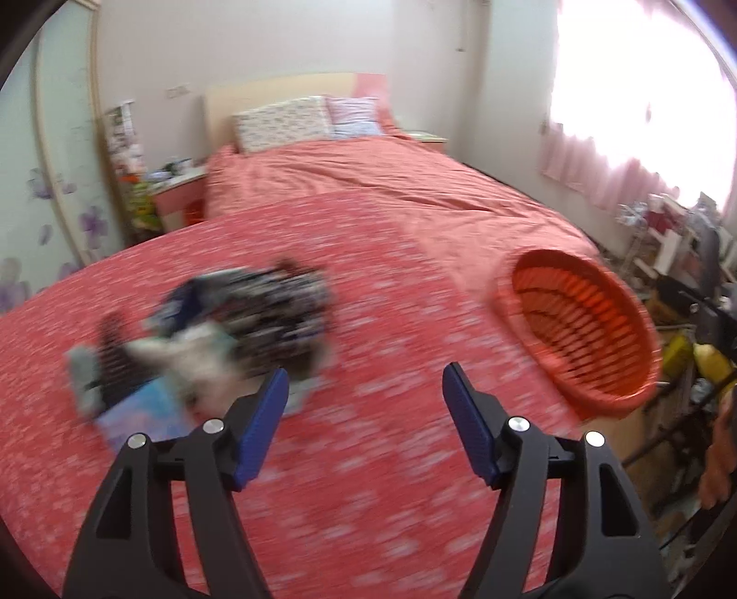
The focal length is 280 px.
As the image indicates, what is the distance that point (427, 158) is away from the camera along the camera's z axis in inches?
58.31

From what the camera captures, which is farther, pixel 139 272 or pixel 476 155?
pixel 476 155

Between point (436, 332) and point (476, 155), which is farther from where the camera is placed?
point (476, 155)

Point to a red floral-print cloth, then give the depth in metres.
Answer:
(350,461), 0.161 metres

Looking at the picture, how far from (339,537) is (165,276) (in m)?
0.337

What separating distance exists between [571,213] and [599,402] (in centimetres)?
242.1

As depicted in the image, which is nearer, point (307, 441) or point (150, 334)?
point (307, 441)

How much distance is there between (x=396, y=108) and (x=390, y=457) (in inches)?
104.18

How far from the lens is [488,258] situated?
2.386 feet

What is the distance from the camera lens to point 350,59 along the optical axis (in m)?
1.606

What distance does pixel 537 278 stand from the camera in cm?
38.7

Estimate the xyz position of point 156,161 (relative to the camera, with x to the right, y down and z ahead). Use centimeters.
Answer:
(-152.4, -102.4, 145.0)

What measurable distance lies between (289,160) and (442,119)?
1816 millimetres

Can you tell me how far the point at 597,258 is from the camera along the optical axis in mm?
901

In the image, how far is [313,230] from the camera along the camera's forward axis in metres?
0.358

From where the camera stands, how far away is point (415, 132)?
7.242 ft

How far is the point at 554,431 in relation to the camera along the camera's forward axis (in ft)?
0.542

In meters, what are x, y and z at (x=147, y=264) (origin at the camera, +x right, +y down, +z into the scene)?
(-0.311, -0.055, 0.313)

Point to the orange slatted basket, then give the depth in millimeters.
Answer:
(594, 350), 348 millimeters
